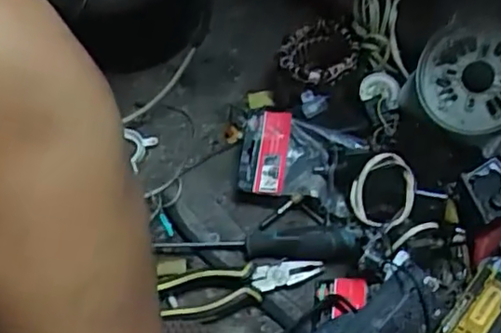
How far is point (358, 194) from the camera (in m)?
0.621
